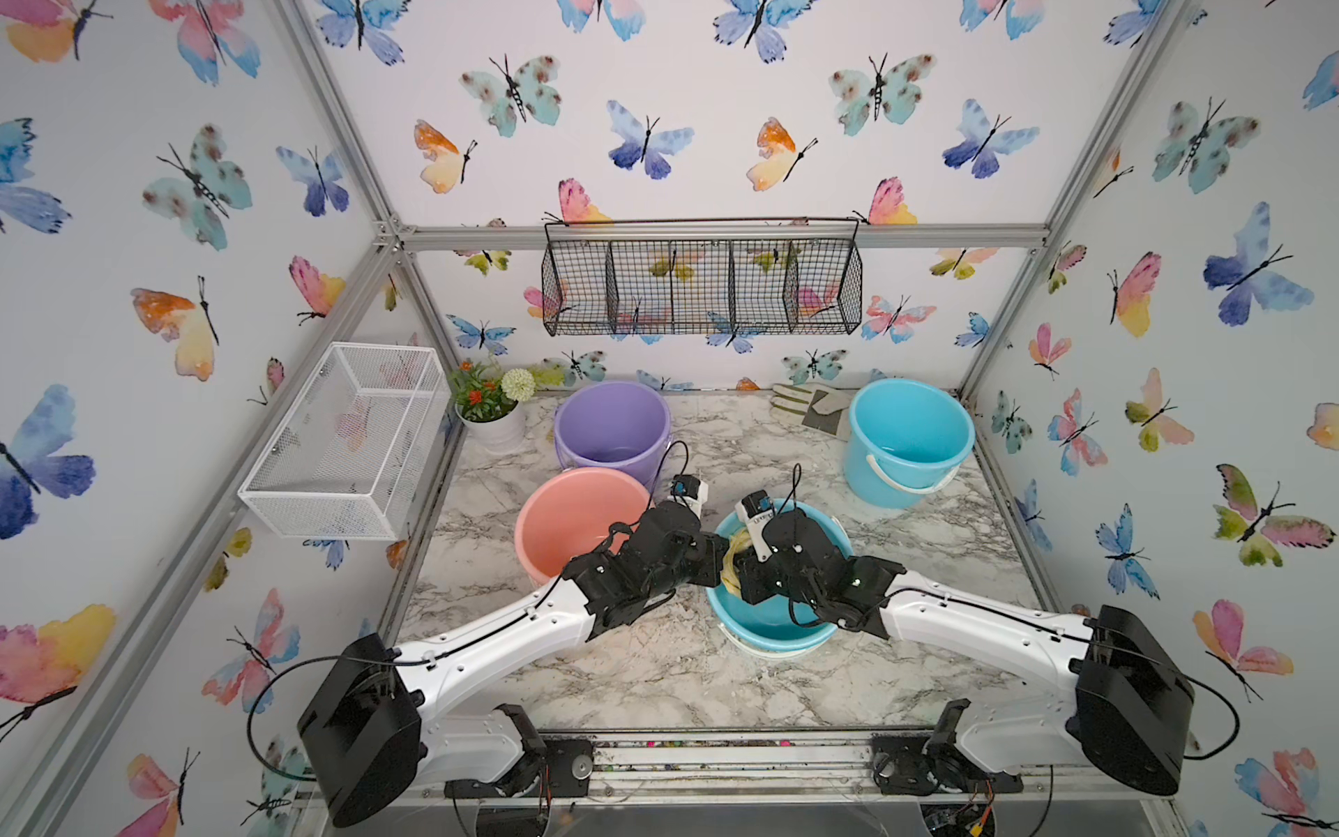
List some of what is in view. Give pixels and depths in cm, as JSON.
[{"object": "potted flower plant", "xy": [488, 404], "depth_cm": 102.0}]
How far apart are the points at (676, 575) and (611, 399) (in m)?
0.437
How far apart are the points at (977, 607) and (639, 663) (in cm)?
53.6
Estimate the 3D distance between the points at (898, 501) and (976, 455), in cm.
25.1
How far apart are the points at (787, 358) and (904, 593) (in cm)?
75.2
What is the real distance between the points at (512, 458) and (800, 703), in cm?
73.1
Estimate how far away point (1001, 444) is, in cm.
114.7
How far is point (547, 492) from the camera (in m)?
0.846
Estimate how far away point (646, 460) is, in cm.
89.6
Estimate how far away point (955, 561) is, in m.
0.966
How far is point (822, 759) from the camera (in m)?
0.768
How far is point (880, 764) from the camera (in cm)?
75.3
